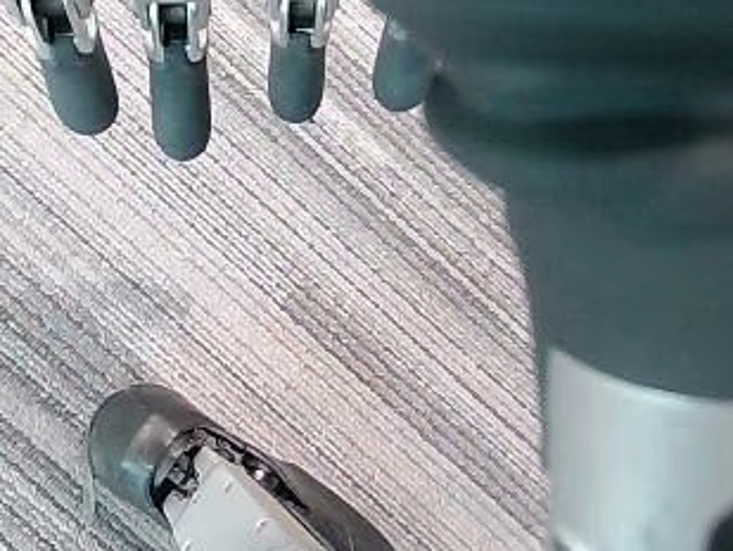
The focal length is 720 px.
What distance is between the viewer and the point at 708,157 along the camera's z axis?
54mm

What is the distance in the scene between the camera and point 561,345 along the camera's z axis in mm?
67

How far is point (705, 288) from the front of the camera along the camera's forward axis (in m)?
0.058

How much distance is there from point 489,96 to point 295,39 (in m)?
0.114

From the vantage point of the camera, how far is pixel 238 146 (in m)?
0.409

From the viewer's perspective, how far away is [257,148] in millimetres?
413

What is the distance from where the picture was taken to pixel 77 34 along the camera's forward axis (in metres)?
0.129

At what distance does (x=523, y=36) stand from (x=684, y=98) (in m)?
0.012

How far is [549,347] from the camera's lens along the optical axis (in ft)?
0.227

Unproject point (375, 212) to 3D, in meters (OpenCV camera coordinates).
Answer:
(0.004, -0.038, 0.431)

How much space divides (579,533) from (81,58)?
11.9cm

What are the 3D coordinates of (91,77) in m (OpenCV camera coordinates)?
(-0.057, -0.041, 0.140)

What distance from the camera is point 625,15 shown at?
0.049 m

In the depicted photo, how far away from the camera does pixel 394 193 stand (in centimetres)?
43.9

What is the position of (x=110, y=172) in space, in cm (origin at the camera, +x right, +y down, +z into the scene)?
(-14.3, -5.8, 38.1)
